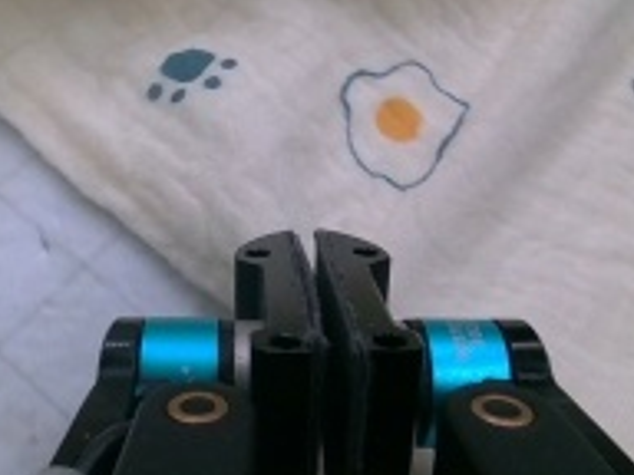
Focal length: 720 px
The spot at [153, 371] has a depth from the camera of 8 cm.
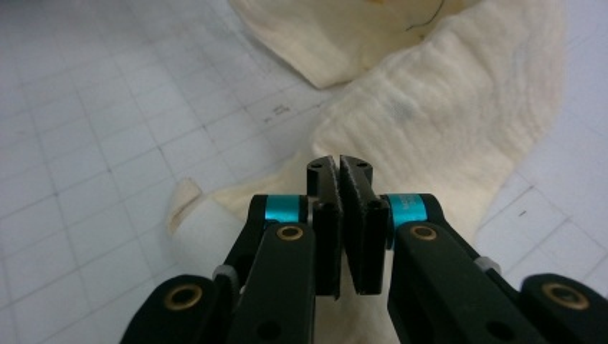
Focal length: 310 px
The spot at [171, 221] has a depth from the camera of 14 cm.
